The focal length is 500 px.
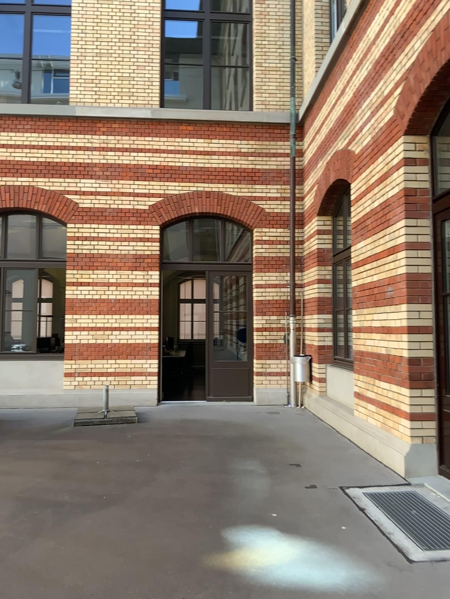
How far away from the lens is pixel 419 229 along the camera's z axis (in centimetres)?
459

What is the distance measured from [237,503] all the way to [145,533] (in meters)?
0.82

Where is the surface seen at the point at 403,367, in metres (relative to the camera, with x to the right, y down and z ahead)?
(1.70, 0.67, 4.78)

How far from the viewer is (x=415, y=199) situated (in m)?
4.66

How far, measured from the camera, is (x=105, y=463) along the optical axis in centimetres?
490

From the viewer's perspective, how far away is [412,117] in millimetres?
4613

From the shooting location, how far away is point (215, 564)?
2.89 meters

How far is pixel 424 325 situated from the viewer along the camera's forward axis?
177 inches

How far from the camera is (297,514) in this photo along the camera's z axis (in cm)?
360

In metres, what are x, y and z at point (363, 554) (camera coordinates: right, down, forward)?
(0.82, 1.53, 2.97)

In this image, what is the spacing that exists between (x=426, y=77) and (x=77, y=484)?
15.0 ft

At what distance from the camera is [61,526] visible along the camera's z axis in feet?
11.3

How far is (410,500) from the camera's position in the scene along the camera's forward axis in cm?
386

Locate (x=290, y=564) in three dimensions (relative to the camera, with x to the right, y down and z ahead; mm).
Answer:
(371, 1530, 2869)

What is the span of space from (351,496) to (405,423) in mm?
1131
